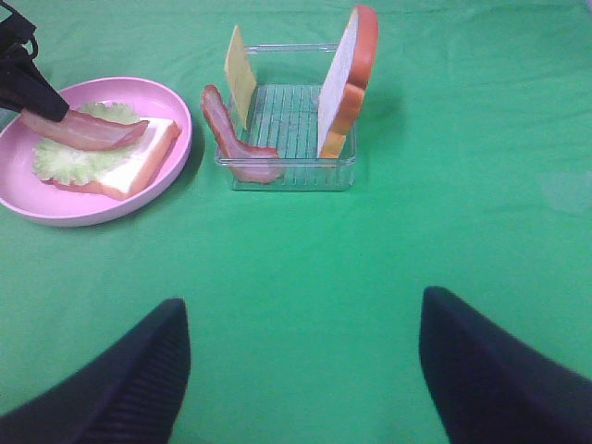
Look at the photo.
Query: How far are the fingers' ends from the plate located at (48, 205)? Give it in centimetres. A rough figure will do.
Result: 43
